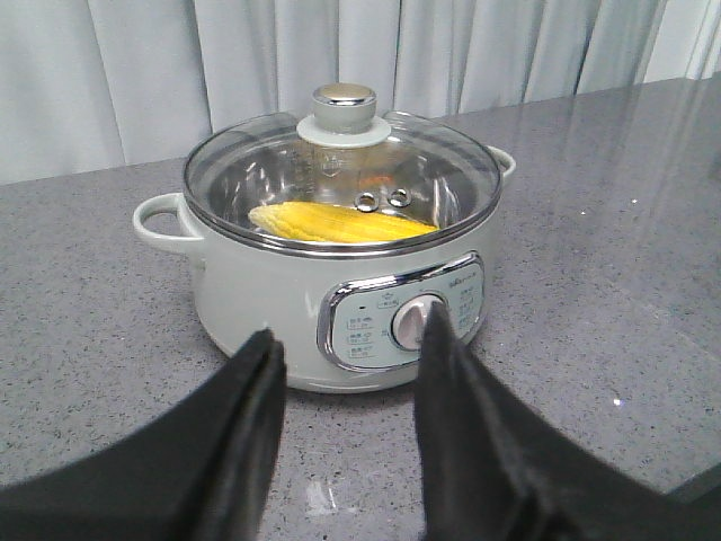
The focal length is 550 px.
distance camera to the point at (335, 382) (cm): 36.9
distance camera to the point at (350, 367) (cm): 35.5
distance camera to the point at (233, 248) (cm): 34.0
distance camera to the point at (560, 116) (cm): 92.8
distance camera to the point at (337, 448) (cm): 36.7
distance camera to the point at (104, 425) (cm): 38.0
